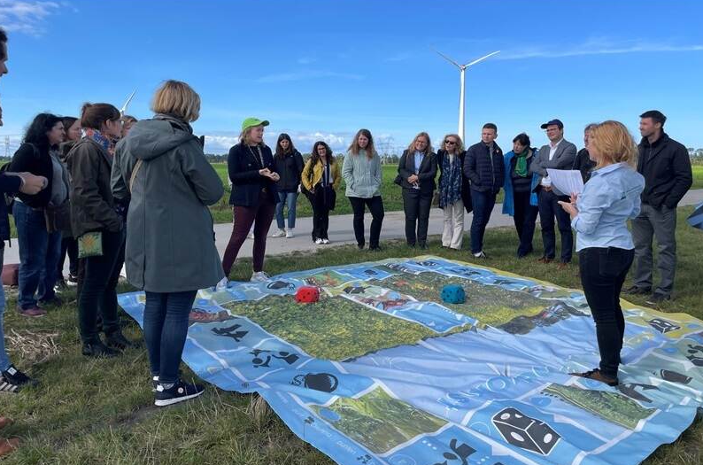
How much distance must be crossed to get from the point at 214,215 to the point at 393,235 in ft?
14.9

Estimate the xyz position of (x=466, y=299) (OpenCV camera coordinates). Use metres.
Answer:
(1.10, 0.65, 5.05)

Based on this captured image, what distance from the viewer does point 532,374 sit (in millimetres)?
3369

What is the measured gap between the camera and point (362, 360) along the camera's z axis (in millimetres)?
3581

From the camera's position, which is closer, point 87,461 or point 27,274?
point 87,461

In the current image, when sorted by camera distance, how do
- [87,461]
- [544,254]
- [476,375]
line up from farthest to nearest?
[544,254] → [476,375] → [87,461]

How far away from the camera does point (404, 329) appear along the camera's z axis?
4207 millimetres

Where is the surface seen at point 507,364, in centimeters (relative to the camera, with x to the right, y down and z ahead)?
(105, 89, 352)

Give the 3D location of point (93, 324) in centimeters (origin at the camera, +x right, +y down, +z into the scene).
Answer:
(-184, 66, 374)

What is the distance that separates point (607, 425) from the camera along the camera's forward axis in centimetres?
272

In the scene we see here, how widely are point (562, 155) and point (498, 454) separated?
5152 mm

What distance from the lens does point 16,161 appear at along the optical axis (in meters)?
4.05

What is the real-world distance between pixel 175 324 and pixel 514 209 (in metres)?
5.91

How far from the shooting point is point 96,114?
143 inches

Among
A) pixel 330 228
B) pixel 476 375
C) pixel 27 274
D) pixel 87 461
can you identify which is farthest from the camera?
pixel 330 228

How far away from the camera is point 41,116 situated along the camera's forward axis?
4221 mm

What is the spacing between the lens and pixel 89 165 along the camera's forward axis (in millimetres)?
3550

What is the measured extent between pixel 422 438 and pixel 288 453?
653 mm

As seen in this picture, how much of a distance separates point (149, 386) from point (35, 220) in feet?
7.89

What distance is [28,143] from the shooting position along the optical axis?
4185 millimetres

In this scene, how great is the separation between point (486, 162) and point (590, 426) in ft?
17.4

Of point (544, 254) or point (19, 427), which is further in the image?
point (544, 254)
